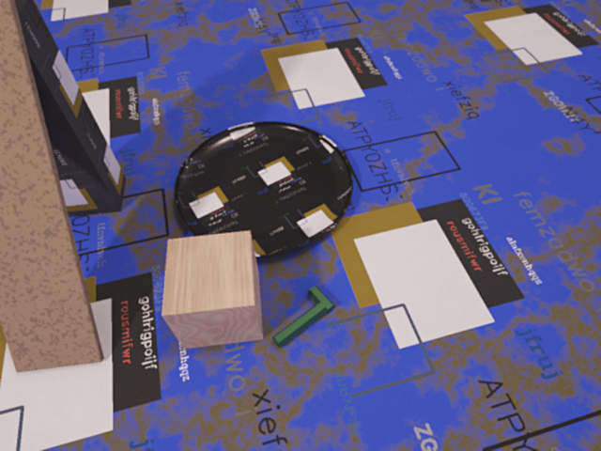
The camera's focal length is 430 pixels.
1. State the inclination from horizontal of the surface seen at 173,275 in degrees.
0°
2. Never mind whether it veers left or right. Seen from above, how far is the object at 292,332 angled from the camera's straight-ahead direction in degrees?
53°
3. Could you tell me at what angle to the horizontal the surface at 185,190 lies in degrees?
25°
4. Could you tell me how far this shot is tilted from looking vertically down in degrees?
36°
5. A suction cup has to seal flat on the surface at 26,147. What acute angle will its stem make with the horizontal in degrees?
38°
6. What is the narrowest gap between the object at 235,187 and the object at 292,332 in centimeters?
2.9 cm
